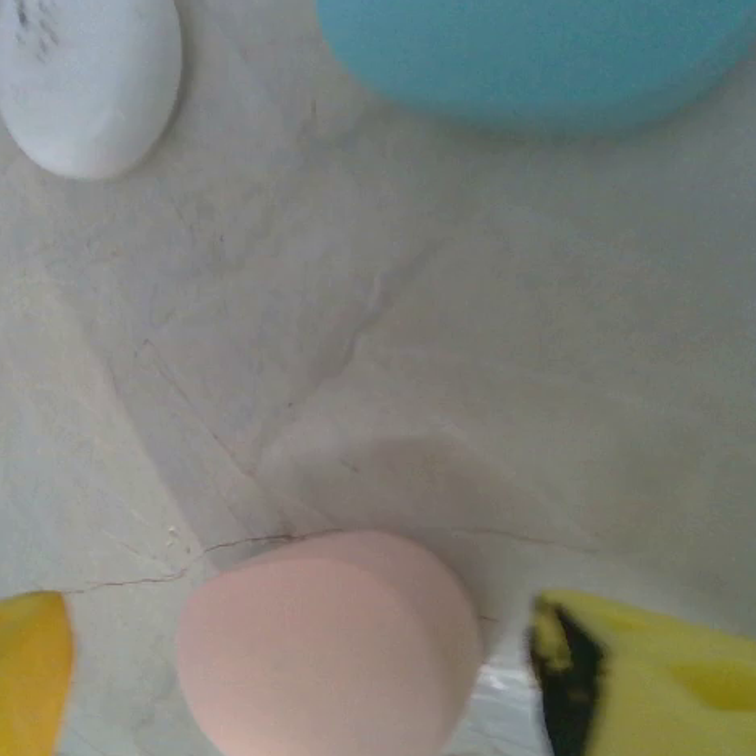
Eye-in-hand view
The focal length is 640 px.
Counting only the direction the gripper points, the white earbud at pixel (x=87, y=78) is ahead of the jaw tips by 0.073 meters.
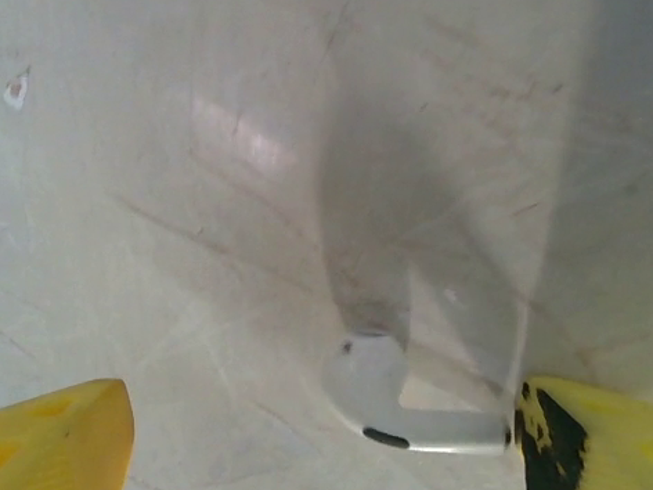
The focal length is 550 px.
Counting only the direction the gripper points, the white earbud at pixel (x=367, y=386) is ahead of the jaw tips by 0.010 meters.
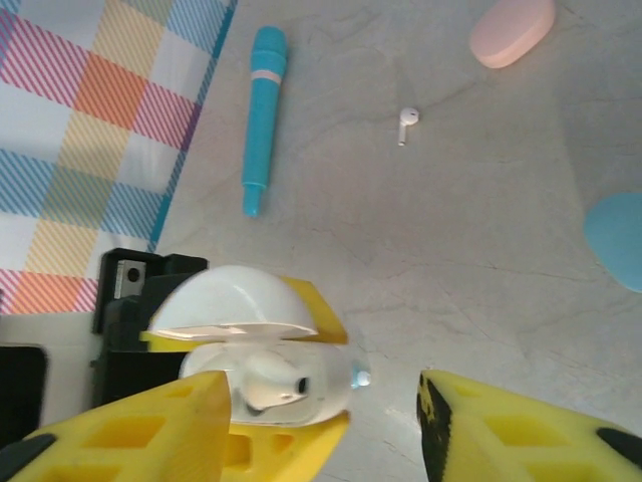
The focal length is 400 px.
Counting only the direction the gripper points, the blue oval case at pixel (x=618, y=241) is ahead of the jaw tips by 0.129 meters.
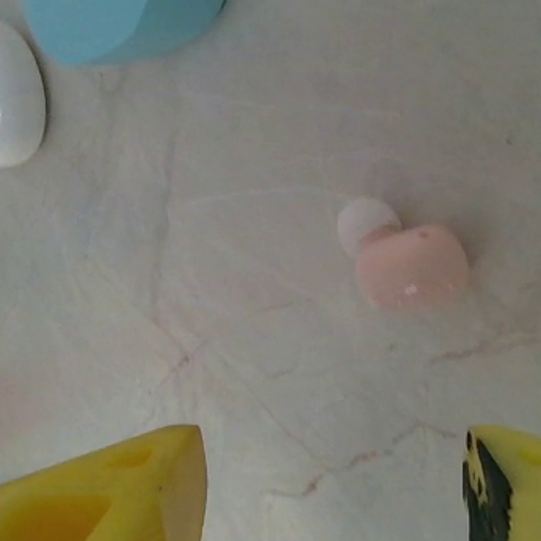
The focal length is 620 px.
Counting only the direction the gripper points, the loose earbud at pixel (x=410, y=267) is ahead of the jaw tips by 0.027 meters.
